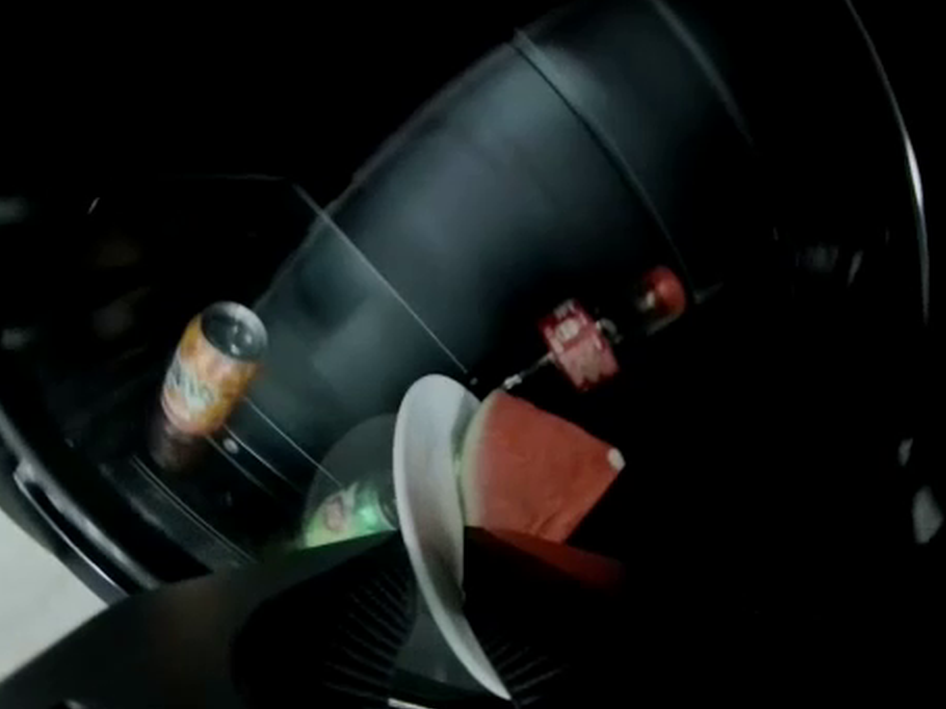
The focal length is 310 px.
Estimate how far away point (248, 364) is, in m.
0.205
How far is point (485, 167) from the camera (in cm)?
22.5
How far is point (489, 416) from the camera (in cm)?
13.8
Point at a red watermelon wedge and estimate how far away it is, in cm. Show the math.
Location: (552, 452)
Opposite edges: (462, 445), (591, 507)
Size in the image = √((591 − 462)² + (507 − 445)²) = 143 px
Physical size ≈ 6.0 cm
Depth = focal length × physical size / size in the image = 310 × 6.0 / 143 = 13.0 cm
